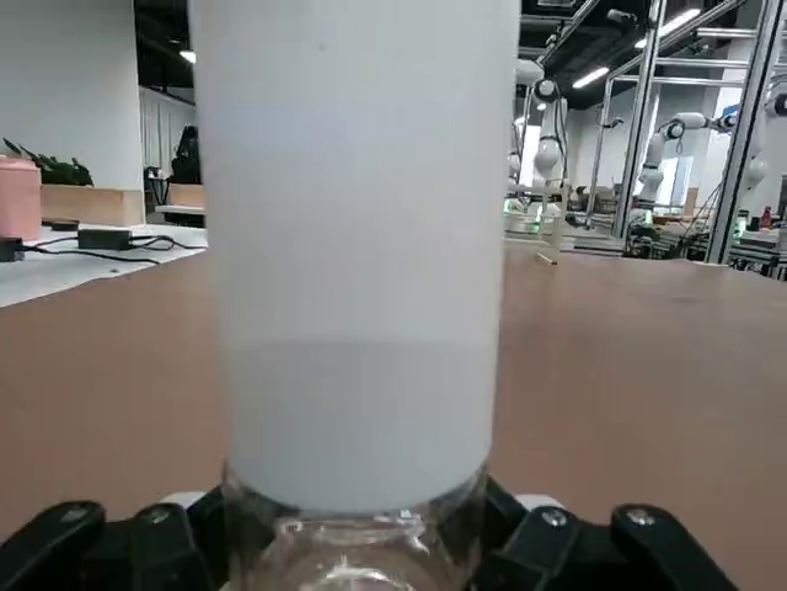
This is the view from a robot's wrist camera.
the bottle at [357, 116] distance to camera	74 millimetres
